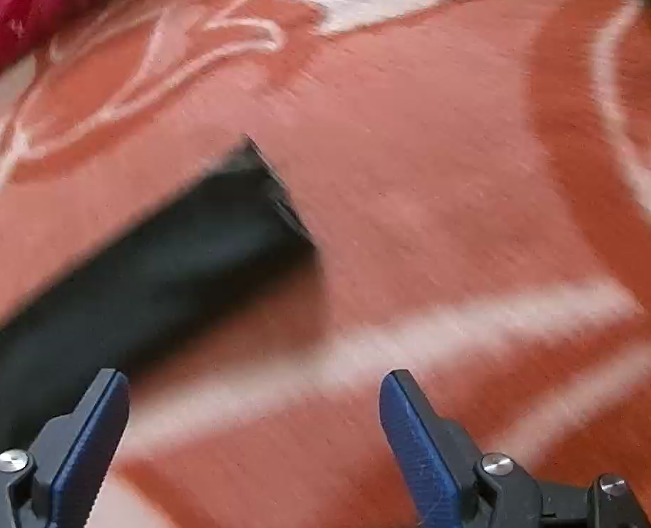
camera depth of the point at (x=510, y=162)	22.6 centimeters
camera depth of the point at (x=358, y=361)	20.1 centimeters
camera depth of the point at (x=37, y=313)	26.6 centimeters
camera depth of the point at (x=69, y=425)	8.1 centimeters
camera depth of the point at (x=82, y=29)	53.9 centimeters
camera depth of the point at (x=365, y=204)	24.2 centimeters
